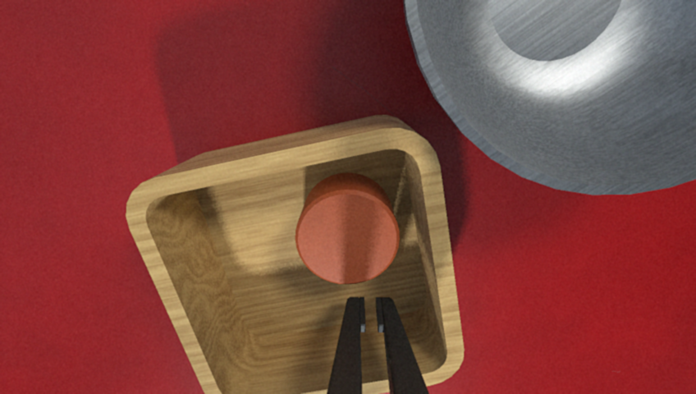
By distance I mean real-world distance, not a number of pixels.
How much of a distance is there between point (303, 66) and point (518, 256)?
0.138 meters

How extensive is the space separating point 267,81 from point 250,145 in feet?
0.094

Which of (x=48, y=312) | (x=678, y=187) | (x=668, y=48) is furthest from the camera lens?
(x=48, y=312)

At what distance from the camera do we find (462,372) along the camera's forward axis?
0.198m

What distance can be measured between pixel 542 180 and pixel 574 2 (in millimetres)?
81

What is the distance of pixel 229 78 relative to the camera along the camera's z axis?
14.7cm

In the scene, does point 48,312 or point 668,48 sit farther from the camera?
point 48,312

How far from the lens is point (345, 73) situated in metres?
0.146

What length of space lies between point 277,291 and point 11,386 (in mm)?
176

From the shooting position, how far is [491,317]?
186 millimetres

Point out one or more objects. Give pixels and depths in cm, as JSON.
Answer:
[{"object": "cylinder", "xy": [347, 229], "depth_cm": 13.5}, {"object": "tray", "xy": [260, 275], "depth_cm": 17.5}]

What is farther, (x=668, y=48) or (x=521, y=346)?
(x=521, y=346)

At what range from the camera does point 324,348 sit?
170 mm

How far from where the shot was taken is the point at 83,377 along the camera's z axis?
0.201 metres

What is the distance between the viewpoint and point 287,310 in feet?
0.595

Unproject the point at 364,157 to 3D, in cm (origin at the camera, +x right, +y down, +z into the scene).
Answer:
(0.8, -1.8, 15.5)

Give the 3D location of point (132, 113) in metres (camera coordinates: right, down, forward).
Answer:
(-0.095, -0.037, 0.152)

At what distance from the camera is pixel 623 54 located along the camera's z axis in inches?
5.38
